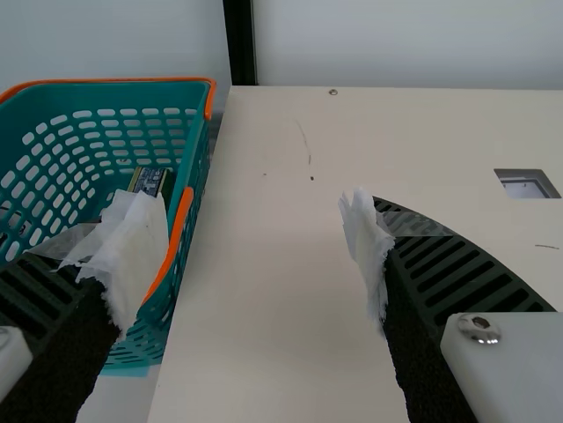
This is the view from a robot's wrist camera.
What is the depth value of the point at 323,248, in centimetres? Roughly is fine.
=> 36 cm.
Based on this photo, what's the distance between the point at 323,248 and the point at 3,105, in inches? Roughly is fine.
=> ~17 in
